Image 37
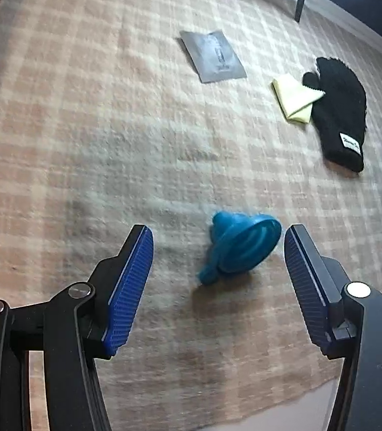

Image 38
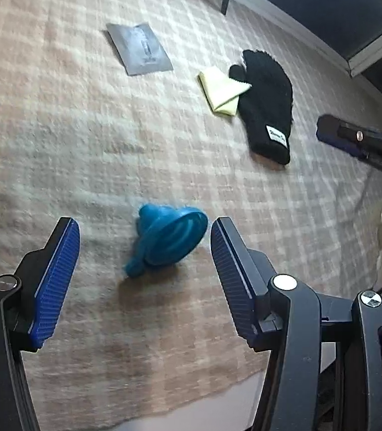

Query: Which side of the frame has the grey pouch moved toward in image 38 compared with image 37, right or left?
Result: Left.
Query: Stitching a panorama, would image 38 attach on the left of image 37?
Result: No.
